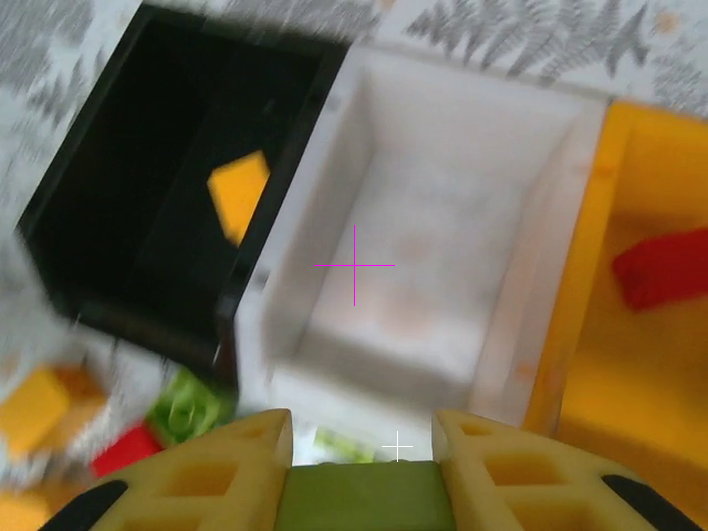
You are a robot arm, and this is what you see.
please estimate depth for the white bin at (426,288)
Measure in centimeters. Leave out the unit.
25.1

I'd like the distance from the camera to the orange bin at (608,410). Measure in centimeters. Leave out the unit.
22.3

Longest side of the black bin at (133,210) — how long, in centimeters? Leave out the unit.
17.5

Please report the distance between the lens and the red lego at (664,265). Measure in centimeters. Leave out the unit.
20.8

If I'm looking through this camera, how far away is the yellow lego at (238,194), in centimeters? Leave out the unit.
24.5

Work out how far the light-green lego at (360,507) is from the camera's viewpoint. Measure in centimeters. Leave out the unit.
7.0

